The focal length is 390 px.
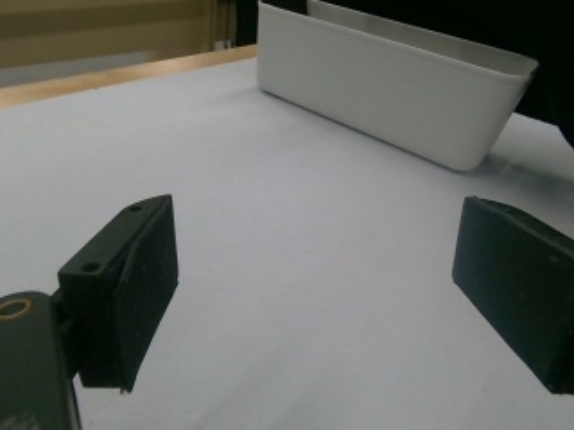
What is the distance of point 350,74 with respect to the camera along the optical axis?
0.38 metres

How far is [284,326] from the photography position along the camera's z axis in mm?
205

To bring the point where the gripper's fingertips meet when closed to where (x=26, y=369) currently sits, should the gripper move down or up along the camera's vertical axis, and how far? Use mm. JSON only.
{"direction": "down", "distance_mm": 18}

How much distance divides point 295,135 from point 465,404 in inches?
10.64

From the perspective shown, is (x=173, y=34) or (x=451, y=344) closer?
(x=451, y=344)

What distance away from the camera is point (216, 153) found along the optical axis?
0.34 meters

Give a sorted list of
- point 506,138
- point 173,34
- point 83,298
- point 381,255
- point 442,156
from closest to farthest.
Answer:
point 83,298 < point 381,255 < point 442,156 < point 506,138 < point 173,34

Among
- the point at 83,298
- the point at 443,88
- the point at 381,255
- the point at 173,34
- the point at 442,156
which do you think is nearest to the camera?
the point at 83,298

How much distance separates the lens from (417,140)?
371 mm

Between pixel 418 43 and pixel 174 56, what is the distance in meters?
1.52

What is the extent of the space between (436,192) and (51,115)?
0.35 metres

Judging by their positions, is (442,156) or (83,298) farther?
(442,156)

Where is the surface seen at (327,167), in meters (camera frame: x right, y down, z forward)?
(0.035, -0.042, 0.343)

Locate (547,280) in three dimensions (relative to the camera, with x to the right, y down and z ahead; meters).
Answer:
(0.049, 0.012, 0.075)

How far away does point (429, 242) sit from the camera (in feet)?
0.92

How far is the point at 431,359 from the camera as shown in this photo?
0.663 ft

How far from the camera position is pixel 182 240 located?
9.63 inches

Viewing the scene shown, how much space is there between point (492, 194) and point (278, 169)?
0.19 metres

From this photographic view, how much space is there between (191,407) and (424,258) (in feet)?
0.57

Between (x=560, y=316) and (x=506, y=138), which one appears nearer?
(x=560, y=316)

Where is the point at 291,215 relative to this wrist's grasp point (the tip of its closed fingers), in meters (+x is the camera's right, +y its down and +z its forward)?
(-0.004, -0.001, 0.169)

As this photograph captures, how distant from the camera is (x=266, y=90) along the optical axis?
0.45 meters

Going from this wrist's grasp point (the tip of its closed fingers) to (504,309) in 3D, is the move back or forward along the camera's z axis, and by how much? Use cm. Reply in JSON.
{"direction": "back", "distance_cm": 2.6}

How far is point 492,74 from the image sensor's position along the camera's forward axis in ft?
1.02

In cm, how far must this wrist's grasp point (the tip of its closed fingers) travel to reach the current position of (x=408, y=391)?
12.2

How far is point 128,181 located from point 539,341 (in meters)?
0.27

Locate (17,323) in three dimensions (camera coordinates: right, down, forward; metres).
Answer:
(-0.042, 0.017, 0.059)
